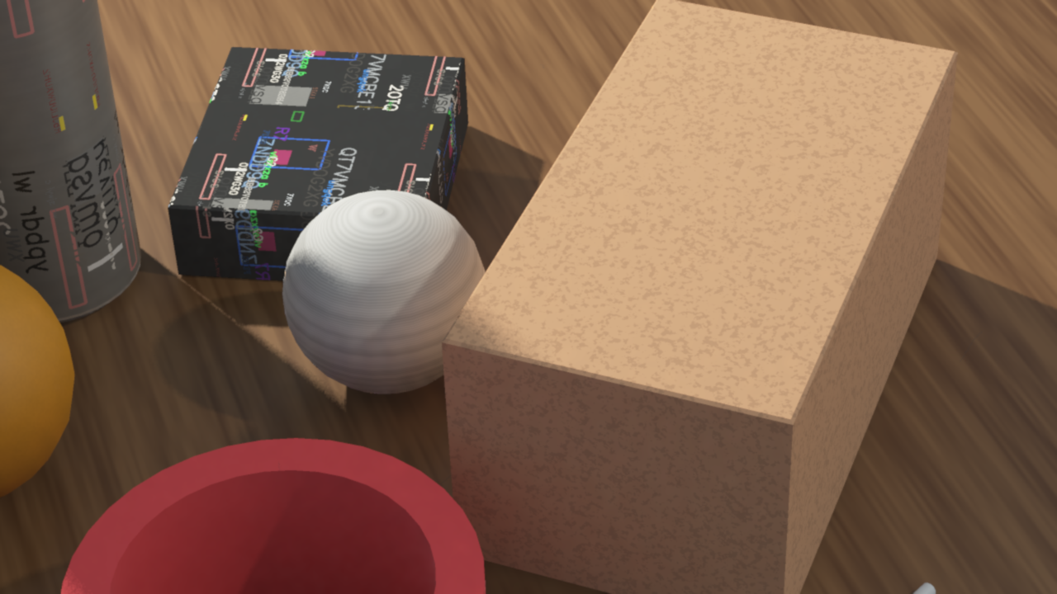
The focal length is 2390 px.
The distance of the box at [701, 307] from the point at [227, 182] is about 7.3 in.
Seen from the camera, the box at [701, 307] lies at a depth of 23.0 in.
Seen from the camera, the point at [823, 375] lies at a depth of 22.7 in.
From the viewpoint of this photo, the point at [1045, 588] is 24.1 in away.
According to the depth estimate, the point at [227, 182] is 27.9 in from the camera.
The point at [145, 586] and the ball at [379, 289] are 4.2 in apart.
